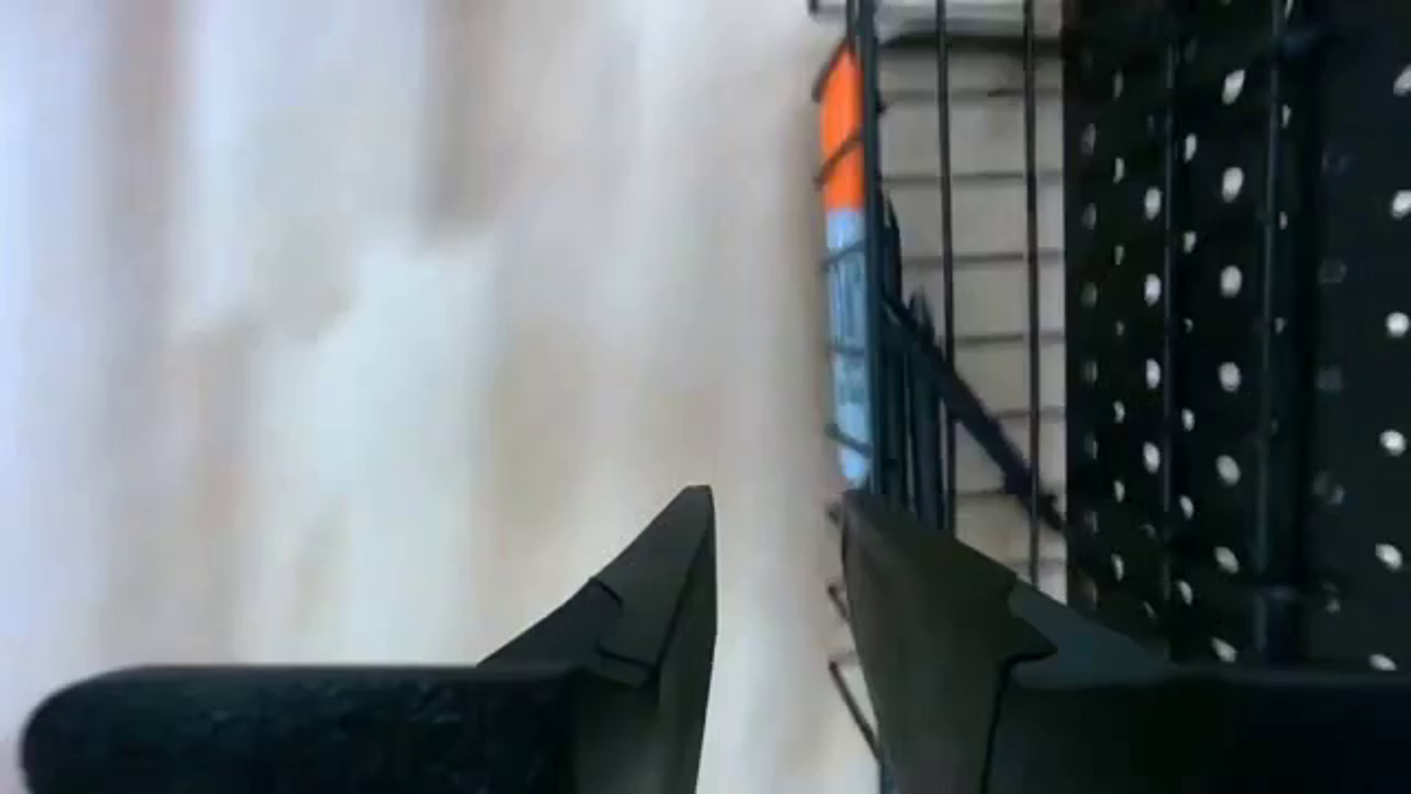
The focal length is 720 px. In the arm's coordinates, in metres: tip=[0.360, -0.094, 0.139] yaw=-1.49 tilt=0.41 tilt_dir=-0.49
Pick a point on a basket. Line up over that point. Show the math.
Basket: pixel (940, 398)
Spot straight below the gripper: (652, 448)
Offset right in the picture ≈ 0.102 m
Offset up in the picture ≈ 0.017 m
Picture right, in the arm's axes = (cos(yaw), sin(yaw)) = (cos(-1.49), sin(-1.49)) = (0.081, -0.997)
Picture up, in the arm's axes = (-sin(yaw), cos(yaw)) = (0.997, 0.081)
Move = offset right × picture right + offset up × picture up = 0.102 × (0.081, -0.997) + 0.017 × (0.997, 0.081) = (0.025, -0.100) m
Goal = tip + move = (0.360, -0.094) + (0.025, -0.100) = (0.385, -0.194) m
Length of the move = √(0.025² + (-0.100)²) = 0.103 m
Lined up before the move (within 0.02 m)? 0.103 ≥ 0.02, so no
